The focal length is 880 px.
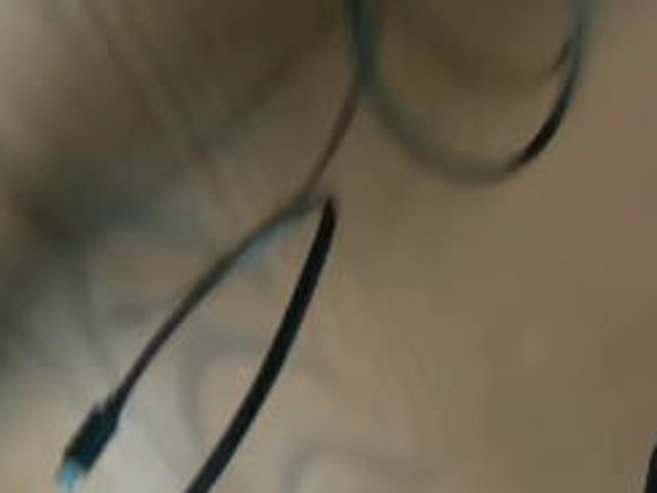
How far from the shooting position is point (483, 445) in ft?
1.584

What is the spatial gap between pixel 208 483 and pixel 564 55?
0.831ft

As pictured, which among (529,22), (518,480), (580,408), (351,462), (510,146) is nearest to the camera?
(529,22)

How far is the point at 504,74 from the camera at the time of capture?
0.913 feet

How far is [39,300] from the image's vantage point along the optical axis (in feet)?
0.933

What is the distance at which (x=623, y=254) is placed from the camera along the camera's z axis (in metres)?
0.386

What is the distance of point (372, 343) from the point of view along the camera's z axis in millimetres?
371

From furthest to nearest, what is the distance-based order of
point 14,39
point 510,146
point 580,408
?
point 580,408 → point 510,146 → point 14,39

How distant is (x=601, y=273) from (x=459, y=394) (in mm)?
91

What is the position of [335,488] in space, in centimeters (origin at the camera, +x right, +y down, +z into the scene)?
(0.3, 12.3, 46.2)

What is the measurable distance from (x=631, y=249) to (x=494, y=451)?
6.29 inches

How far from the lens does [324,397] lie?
1.280 feet

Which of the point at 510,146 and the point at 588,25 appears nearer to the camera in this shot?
the point at 588,25

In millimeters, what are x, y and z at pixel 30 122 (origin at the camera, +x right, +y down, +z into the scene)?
(-81, -34, 232)

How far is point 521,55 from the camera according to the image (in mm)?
275

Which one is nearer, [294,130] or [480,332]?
[294,130]

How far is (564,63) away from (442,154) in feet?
0.162

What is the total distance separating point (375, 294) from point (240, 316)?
0.054 metres

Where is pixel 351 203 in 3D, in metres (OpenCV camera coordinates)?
(0.007, -0.015, 0.300)

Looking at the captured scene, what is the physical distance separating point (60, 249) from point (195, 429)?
5.21 inches

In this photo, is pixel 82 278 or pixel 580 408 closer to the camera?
pixel 82 278

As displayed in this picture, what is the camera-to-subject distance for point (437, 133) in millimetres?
289

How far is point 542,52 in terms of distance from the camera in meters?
0.277
